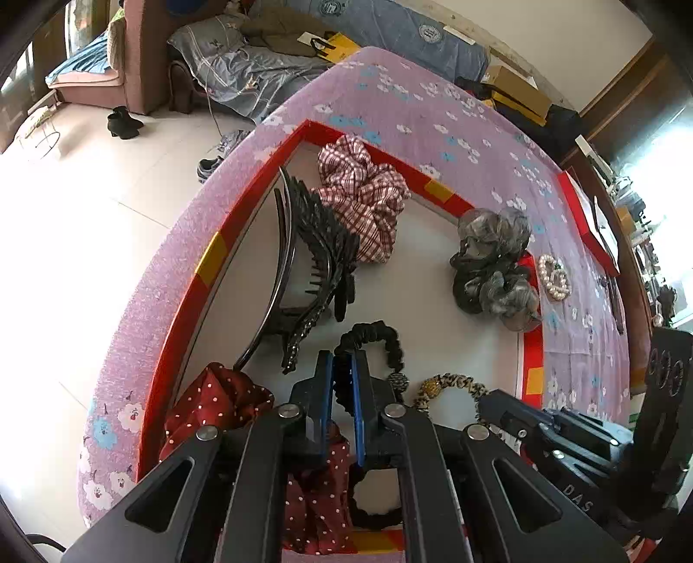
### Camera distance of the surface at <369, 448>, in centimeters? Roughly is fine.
approximately 7 centimeters

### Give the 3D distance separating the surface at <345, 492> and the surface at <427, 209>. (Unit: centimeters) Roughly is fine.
approximately 22 centimeters

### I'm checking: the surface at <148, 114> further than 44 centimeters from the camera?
yep

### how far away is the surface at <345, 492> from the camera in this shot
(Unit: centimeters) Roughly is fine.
approximately 10 centimeters

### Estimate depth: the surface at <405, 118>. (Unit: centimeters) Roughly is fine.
approximately 30 centimeters

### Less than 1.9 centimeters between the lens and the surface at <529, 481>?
nope

